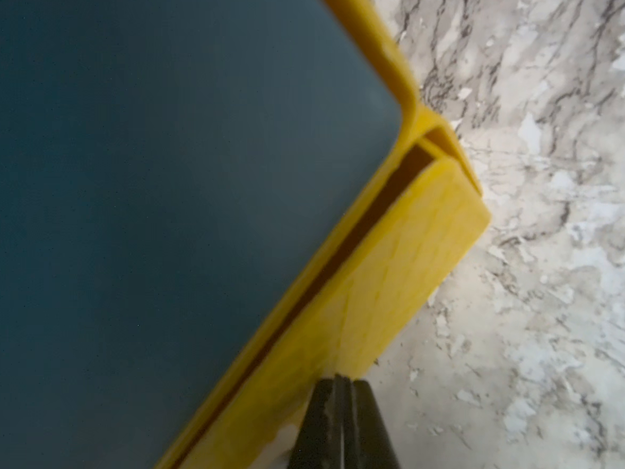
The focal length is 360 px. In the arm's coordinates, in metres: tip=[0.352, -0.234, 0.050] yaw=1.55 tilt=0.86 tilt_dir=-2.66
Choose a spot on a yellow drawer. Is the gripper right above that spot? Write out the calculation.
Yellow drawer: at (401, 263)
Where the gripper would land: (388, 367)
Error right in the image ≈ 0.021 m
Error up in the image ≈ 0.030 m
Image right, in the arm's axes = (cos(yaw), sin(yaw)) = (cos(1.55), sin(1.55)) = (0.021, 1.000)
Image up, in the arm's axes = (-sin(yaw), cos(yaw)) = (-1.000, 0.021)
Move = error right * image right + error up * image up = 0.021 * (0.021, 1.000) + 0.030 * (-1.000, 0.021) = (-0.030, 0.022) m
Goal = tip + move = (0.352, -0.234) + (-0.030, 0.022) = (0.322, -0.212) m
Length of the move = sqrt((-0.030)^2 + 0.022^2) = 0.037 m
Lined up (within 0.02 m)? 0.037 >= 0.02, so no
